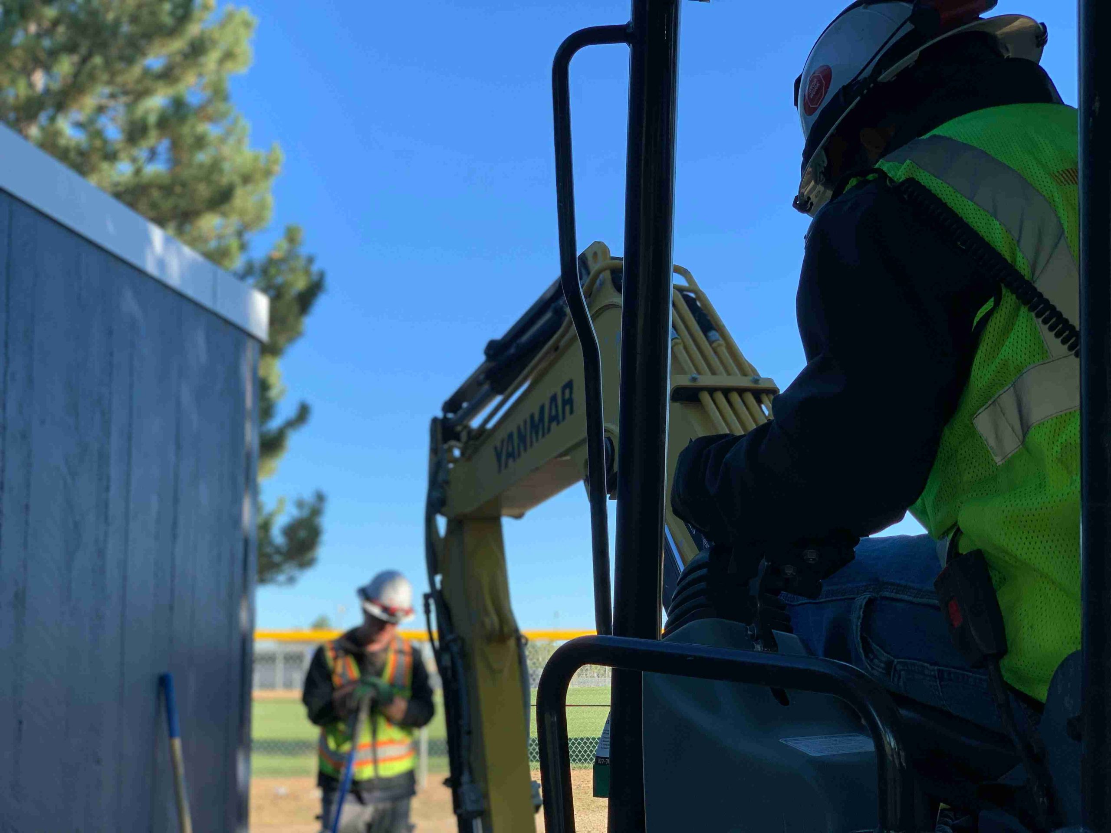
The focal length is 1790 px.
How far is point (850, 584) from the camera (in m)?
2.306
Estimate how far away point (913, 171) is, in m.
2.094
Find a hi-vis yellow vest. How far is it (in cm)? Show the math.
Position in the image: (1017, 380)
Endpoints: (1003, 109), (1034, 695)
Apparent size = √((1034 - 1003)² + (695 - 109)²) = 587 px
Actual size ≈ 65.6 cm
Distance = focal length × actual size / apparent size = 1790 × 65.6 / 587 = 200.0 cm
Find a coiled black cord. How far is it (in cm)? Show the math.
Position in the image: (988, 259)
Endpoints: (877, 168), (1079, 343)
Apparent size = √((1079 - 877)² + (343 - 168)²) = 267 px
Actual size ≈ 29.7 cm
Distance = focal length × actual size / apparent size = 1790 × 29.7 / 267 = 199.1 cm
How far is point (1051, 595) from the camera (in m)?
1.940
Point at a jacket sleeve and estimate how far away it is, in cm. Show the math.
Position in the image: (849, 385)
Endpoints: (756, 546), (932, 232)
Apparent size = √((932 - 756)² + (546 - 232)²) = 360 px
Actual size ≈ 41.9 cm
Distance = focal length × actual size / apparent size = 1790 × 41.9 / 360 = 208.3 cm
